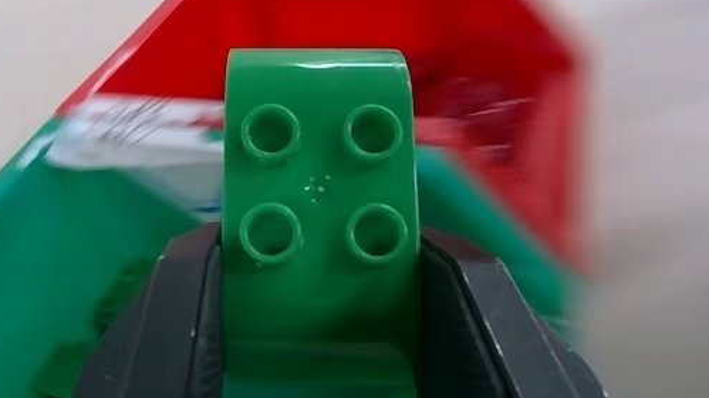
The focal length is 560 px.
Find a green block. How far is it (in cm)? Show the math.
Pixel: (321, 198)
Edge pixels: (320, 50), (320, 377)
Size in pixels = 377 - 50 = 327 px
True size ≈ 5.2 cm
Distance from the camera = focal length * true size / size in pixels = 560 * 5.2 / 327 = 8.9 cm
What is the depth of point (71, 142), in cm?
18.3
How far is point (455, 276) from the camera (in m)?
0.072
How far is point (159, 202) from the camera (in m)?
0.187
